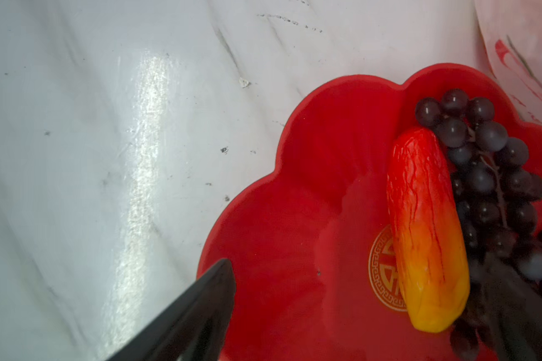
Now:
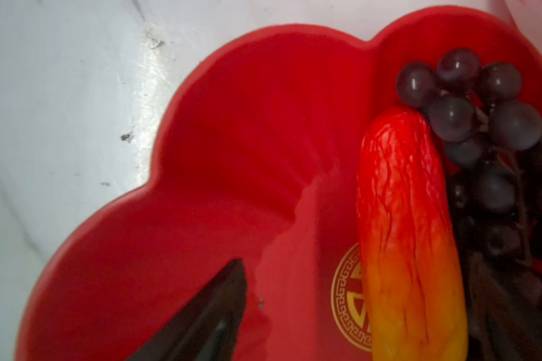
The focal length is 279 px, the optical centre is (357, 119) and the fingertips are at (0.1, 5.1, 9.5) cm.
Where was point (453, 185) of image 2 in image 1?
[453, 179]
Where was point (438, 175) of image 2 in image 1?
[445, 169]
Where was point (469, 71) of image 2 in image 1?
[462, 103]
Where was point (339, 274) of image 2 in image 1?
[373, 250]
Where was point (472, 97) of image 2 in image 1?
[464, 119]
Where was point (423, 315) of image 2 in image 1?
[440, 262]
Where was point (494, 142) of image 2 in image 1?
[479, 147]
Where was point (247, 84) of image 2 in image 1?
[327, 112]
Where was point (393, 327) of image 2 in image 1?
[420, 271]
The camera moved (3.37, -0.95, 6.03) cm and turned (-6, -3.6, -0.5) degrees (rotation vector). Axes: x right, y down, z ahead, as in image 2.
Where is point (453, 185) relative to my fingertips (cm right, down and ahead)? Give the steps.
Same point in image 1: (453, 179)
Lens distortion: small
Corrected for the turn = (453, 179) rotated by (6, 3.6, 0.5) degrees = (471, 151)
Disparity in y = 151 − 185 = -34 px
Pixels from centre = 151 − 119 = 32 px
Depth = (focal length × move down − pixels from centre × move ahead) ÷ disparity = (279 × (-0.95) − 32 × 6.03) ÷ (-34) = (-265.05 − 192.96) ÷ (-34) = -458.01 ÷ (-34) = 13.5 cm
Right of the camera ≈ 4.7 cm
Down from the camera ≈ 3.0 cm
Offset = (right, down, depth) − fingertips = (4.7, 3.0, 13.5) − (0.1, 5.1, 9.5) = (4.6, -2.1, 4.0) cm
If I closed now, would that point be between the fingertips? no
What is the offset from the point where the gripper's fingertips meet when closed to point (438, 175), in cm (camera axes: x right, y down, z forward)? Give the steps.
Same point in image 1: (445, 169)
Lens distortion: small
Corrected for the turn = (445, 169) rotated by (6, 3.6, 0.5) degrees = (463, 141)
Disparity in y = 141 − 175 = -34 px
Pixels from centre = 141 − 119 = 22 px
Depth = (focal length × move down − pixels from centre × move ahead) ÷ disparity = (279 × (-0.95) − 22 × 6.03) ÷ (-34) = (-265.05 − 132.66) ÷ (-34) = -397.71 ÷ (-34) = 11.7 cm
Right of the camera = (x − centre x) × depth ÷ focal length = (438 − 357) × 11.7 ÷ 279 = 3.4 cm
Down from the camera = (y − centre y) × depth ÷ focal length = (175 − 119) × 11.7 ÷ 279 = 2.3 cm
Offset = (right, down, depth) − fingertips = (3.4, 2.3, 11.7) − (0.1, 5.1, 9.5) = (3.3, -2.8, 2.2) cm
If I closed now, would that point be between the fingertips? no
